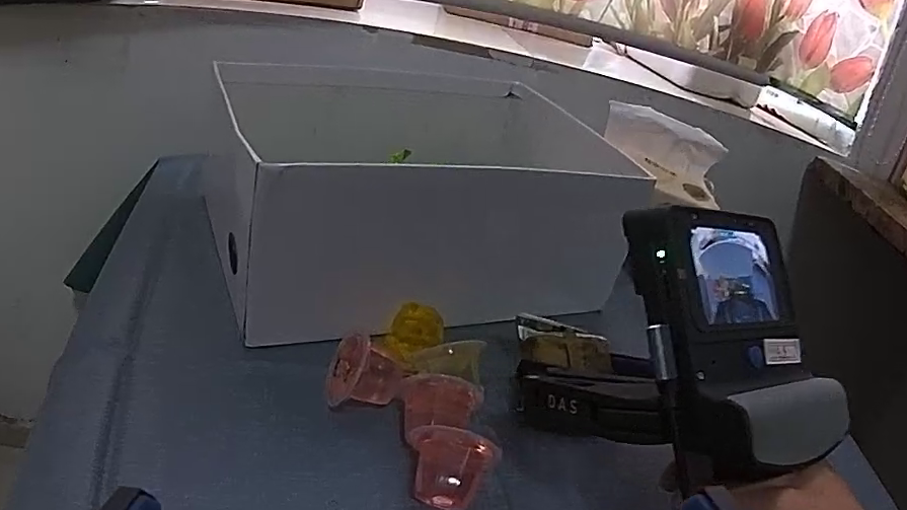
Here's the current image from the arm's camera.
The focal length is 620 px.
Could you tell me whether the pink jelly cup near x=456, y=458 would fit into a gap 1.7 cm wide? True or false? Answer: false
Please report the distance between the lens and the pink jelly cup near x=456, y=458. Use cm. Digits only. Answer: 29.9
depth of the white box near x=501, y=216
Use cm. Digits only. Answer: 38.7
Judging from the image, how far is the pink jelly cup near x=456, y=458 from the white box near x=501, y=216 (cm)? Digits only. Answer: 16.2
